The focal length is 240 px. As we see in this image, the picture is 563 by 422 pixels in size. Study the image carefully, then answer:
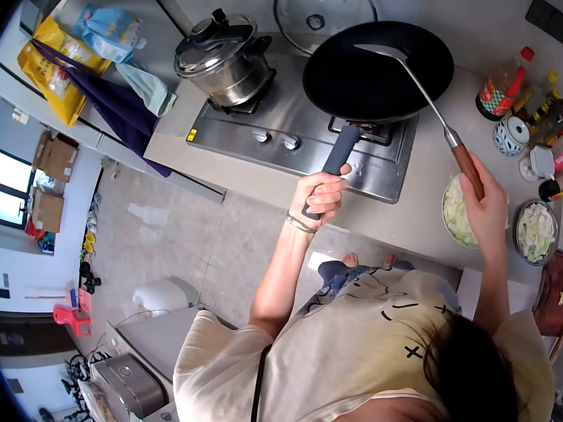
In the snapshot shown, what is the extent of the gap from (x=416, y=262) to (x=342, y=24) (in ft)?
4.158

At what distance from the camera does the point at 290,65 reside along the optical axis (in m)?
0.832

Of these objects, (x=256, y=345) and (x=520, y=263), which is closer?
(x=256, y=345)

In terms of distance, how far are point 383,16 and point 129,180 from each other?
260.7cm

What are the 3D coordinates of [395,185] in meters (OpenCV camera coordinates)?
(0.279, -0.064, 0.540)

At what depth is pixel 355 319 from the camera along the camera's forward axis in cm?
24.3

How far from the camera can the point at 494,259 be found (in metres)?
0.224

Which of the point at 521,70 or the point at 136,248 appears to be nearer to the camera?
the point at 521,70

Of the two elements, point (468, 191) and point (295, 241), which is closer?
point (468, 191)

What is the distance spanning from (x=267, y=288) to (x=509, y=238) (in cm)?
63.6

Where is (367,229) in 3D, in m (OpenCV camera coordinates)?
(0.209, 0.047, 0.559)

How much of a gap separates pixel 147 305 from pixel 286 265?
1.343 metres

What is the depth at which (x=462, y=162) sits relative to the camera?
0.846 ft

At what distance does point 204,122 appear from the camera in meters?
0.781

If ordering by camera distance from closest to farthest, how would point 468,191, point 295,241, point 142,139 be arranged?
1. point 468,191
2. point 295,241
3. point 142,139

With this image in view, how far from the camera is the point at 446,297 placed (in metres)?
0.400

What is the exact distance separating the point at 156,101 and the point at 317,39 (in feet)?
2.205

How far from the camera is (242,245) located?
62.42 inches

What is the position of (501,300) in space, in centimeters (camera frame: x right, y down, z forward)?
(31.0, 13.8, 21.9)

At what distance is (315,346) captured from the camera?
219 mm

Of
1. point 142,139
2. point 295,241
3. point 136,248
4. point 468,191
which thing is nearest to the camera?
point 468,191

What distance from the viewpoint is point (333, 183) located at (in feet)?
1.105

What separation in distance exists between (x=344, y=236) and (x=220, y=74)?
1137 millimetres
